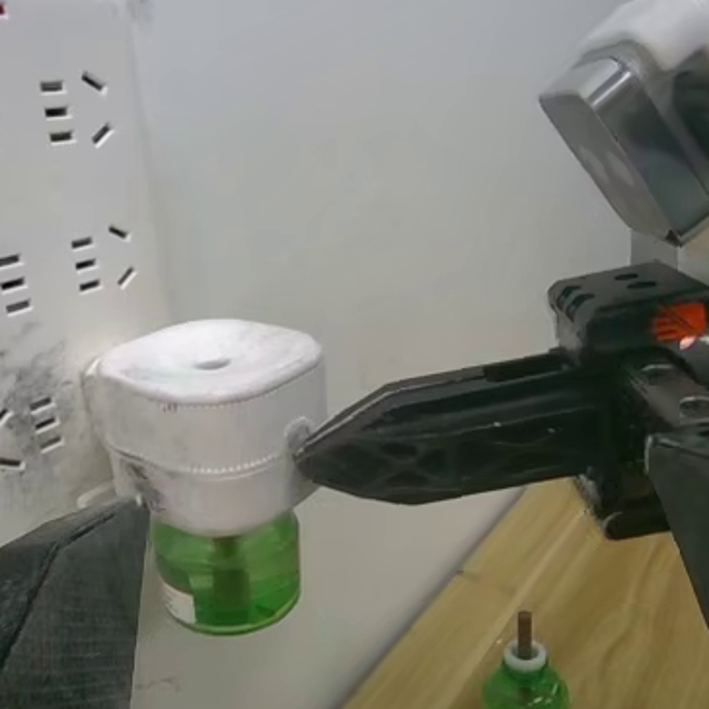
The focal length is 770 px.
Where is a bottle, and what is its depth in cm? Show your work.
Location: (230, 585)
Edges: (162, 578), (298, 572)
Apparent span = sqrt((298 - 162)^2 + (578 - 572)^2) = 136 px
Real span: about 4.0 cm
Depth = focal length * real span / apparent span = 770 * 4.0 / 136 = 22.6 cm
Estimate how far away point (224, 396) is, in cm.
18.8
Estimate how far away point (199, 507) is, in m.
0.201
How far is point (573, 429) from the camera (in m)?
0.179
